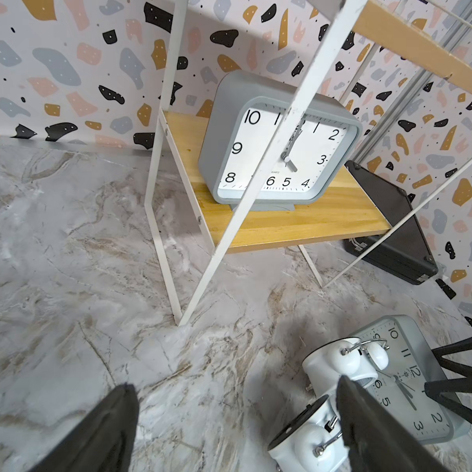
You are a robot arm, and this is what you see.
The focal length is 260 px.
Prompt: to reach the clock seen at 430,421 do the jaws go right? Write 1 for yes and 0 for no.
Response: 1

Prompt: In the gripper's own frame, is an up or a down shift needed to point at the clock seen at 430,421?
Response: Go down.

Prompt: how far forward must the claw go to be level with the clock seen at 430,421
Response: The clock seen at 430,421 is 5.4 inches ahead.

